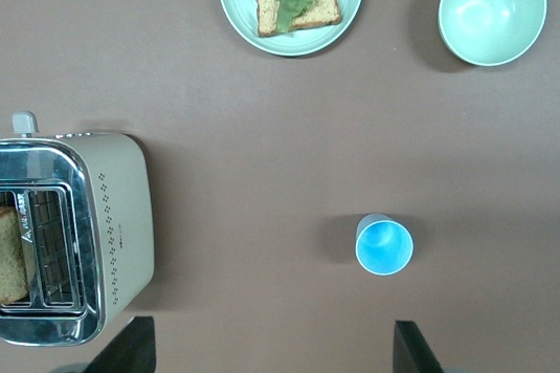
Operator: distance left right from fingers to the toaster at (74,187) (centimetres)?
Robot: 24.4 centimetres to the left.
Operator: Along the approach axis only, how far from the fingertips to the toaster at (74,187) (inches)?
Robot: 11.5 inches.
